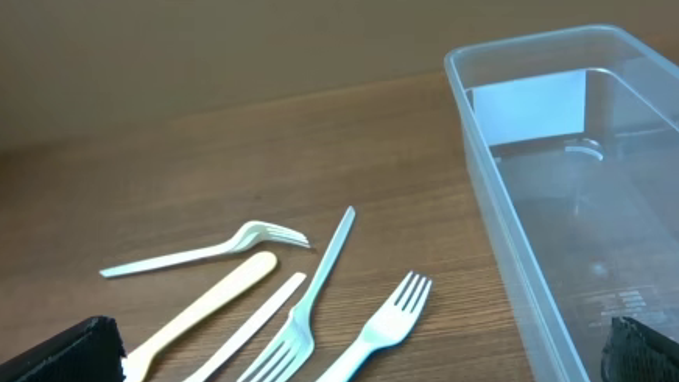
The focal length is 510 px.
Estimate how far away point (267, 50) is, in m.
0.591
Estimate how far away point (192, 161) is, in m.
0.530
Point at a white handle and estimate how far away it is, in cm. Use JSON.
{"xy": [256, 268], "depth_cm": 36.5}
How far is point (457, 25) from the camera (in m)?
0.580
